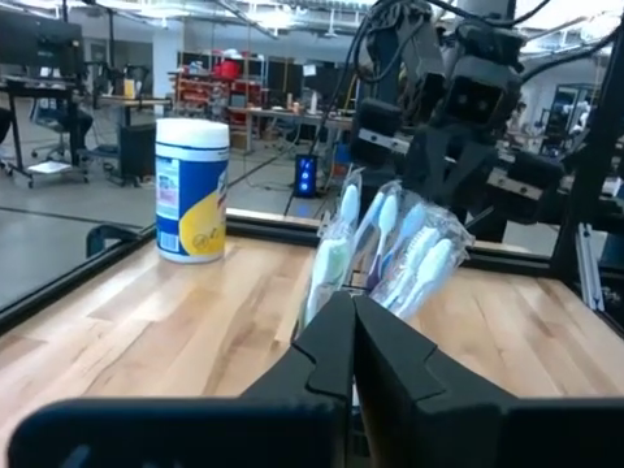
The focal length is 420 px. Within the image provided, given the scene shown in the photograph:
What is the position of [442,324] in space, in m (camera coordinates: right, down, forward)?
(0.187, 0.130, 0.602)

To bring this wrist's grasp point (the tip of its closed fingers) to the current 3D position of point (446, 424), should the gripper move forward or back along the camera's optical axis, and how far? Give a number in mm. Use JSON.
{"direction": "back", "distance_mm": 60}

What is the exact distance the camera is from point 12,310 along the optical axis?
48.5 cm

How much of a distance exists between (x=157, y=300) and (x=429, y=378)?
1.861ft

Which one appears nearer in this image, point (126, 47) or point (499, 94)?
point (499, 94)

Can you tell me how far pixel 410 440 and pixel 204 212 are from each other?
0.645 m

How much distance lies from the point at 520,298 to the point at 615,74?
0.403 m

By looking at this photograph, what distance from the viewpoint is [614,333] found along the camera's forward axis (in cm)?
63.4

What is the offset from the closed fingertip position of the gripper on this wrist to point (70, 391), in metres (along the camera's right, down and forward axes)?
(-0.241, 0.131, 0.289)

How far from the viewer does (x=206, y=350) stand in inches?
18.98

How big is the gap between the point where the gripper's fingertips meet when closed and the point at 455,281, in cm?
70.1

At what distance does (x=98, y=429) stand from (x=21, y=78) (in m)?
4.754

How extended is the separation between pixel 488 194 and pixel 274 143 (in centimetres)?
495.6

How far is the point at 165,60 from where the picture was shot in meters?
5.031

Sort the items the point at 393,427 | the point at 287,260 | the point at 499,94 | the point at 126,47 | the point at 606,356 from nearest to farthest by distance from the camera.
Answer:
the point at 393,427 < the point at 499,94 < the point at 606,356 < the point at 287,260 < the point at 126,47

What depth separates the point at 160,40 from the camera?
4.984 m

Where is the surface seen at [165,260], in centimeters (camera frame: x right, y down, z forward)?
(-24.4, 4.5, 70.3)

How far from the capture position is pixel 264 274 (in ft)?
2.283

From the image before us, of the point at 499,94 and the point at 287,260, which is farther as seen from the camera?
the point at 287,260

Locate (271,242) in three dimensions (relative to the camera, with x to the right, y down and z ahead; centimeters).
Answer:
(-8.1, 1.7, 84.2)

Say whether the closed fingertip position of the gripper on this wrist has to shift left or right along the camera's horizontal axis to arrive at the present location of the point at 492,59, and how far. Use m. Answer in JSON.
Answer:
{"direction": "right", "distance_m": 0.158}

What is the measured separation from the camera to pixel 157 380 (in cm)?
42.6

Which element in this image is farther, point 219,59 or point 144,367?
point 219,59

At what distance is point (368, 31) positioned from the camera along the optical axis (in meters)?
0.668

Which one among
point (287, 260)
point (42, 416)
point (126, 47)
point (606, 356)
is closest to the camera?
point (42, 416)

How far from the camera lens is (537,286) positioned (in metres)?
0.778

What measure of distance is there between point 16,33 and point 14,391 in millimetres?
4333
